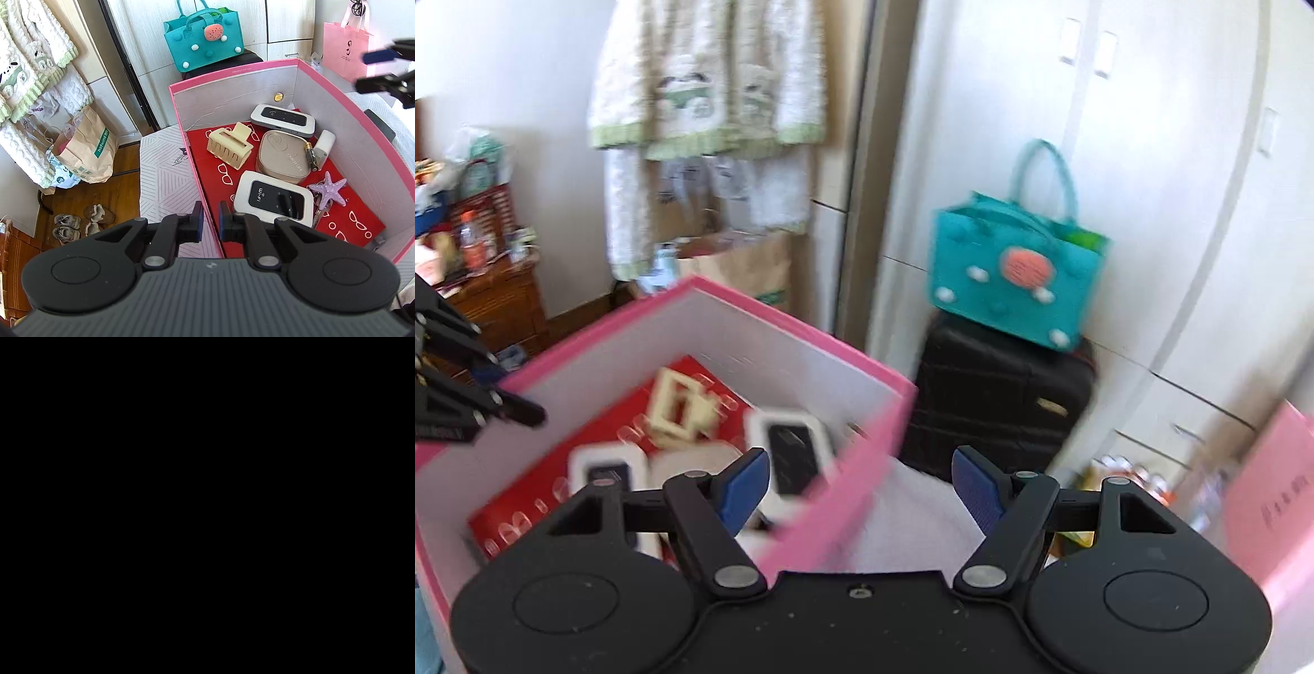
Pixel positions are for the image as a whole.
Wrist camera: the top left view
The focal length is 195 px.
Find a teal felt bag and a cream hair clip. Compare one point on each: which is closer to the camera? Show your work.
Teal felt bag: pixel (205, 39), depth ≈ 63.7 cm
Cream hair clip: pixel (229, 148), depth ≈ 23.3 cm
Compare the depths: 23.3 < 63.7
Closer: cream hair clip
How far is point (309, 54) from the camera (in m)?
1.00
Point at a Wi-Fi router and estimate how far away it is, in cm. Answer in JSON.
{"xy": [275, 198], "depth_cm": 20.9}
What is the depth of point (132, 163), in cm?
115.2
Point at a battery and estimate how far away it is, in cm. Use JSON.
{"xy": [311, 157], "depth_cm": 22.4}
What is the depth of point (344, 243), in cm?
6.0
